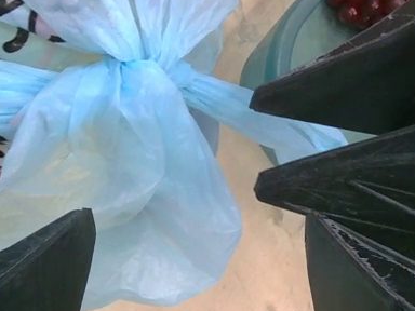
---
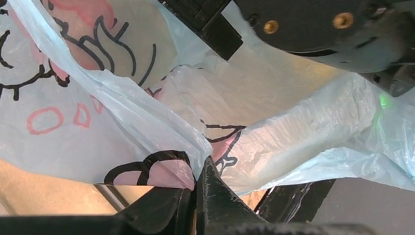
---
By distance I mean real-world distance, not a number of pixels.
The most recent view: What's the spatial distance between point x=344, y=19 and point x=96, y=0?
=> 272 mm.
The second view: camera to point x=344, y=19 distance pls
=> 78 mm.
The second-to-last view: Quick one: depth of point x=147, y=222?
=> 249 mm.
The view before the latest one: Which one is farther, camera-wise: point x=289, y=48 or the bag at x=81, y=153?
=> Point x=289, y=48.
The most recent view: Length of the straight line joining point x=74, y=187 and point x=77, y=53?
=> 132 mm.
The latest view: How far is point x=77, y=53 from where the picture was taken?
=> 288 mm.
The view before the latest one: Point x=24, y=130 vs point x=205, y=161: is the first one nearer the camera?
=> Yes.
